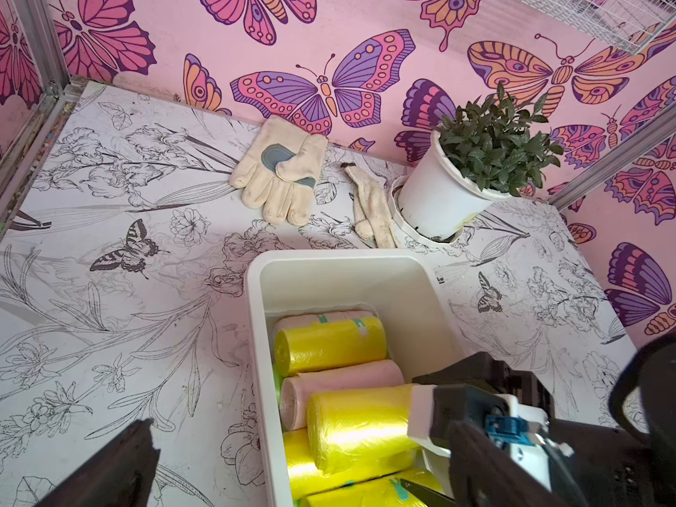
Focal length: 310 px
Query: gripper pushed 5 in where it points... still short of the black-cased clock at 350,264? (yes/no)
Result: I don't see any black-cased clock in this image.
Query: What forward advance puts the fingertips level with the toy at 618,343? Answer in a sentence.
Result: I can't find the toy in this picture.
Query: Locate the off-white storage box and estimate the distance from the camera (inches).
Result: 353,282, 14.1 in
